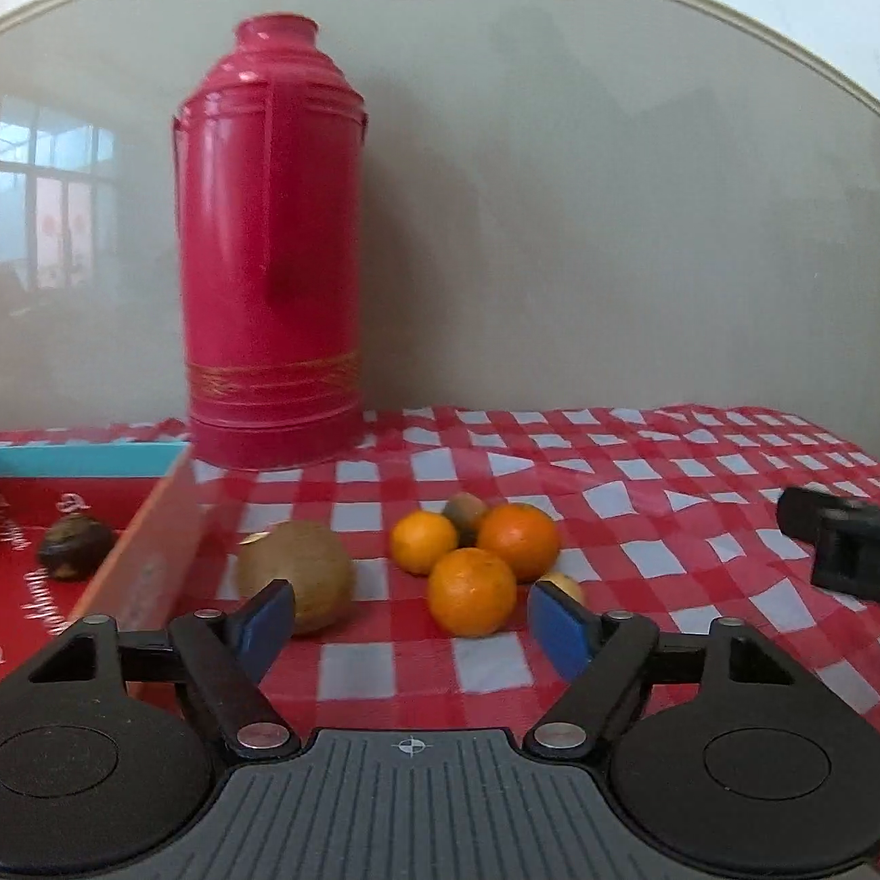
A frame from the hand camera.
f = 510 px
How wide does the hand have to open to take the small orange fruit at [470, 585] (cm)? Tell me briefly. 3.8 cm, roughly.
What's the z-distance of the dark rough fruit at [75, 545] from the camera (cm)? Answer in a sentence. I'd say 21.8 cm.
